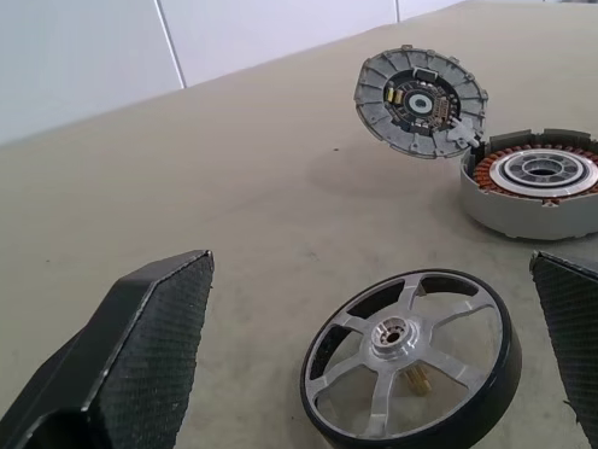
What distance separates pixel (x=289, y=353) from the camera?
approx. 0.209 metres
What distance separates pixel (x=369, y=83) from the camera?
approx. 0.301 metres
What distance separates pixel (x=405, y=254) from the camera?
approx. 0.251 metres
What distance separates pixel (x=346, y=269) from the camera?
approx. 0.251 metres
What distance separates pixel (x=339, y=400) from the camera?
approx. 0.174 metres
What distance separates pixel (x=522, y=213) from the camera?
approx. 0.234 metres
